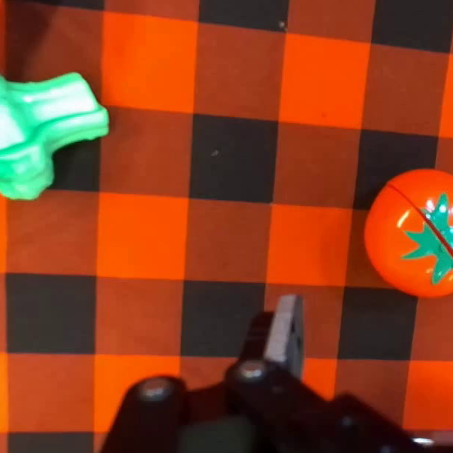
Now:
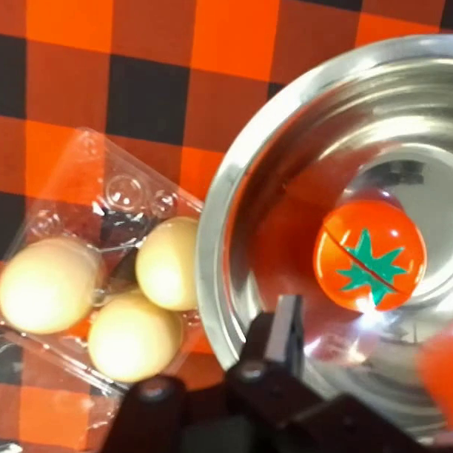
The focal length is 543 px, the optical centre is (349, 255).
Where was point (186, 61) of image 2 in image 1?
[89, 423]
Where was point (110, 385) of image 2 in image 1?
out of view
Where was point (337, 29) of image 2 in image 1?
hidden
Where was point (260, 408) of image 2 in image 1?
on the gripper
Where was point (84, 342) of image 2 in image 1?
out of view
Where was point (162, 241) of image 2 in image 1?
out of view
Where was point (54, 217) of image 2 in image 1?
out of view
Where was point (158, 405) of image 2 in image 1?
on the gripper
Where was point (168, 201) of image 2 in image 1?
out of view
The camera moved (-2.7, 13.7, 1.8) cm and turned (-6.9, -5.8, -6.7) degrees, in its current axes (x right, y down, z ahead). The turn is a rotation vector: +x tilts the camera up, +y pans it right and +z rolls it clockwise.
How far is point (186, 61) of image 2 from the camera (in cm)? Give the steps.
Same point in image 1: (89, 423)
Lens distortion: small
Corrected for the turn = (89, 423) rotated by (6.9, 5.8, 6.7) degrees = (146, 322)
Disparity in y = 322 - 61 = 261 px
Pixels from centre = 322 - 255 = 67 px
Depth = (focal length * move down - pixels from centre * move ahead) / disparity = (543 * 13.7 - 67 * 1.8) / 261 = (7439.1 - 120.6) / 261 = 7318.5 / 261 = 28.0 cm
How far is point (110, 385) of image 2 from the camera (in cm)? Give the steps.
Same point in image 1: out of view, so can't triangulate
Depth by eye ~ 33.1 cm
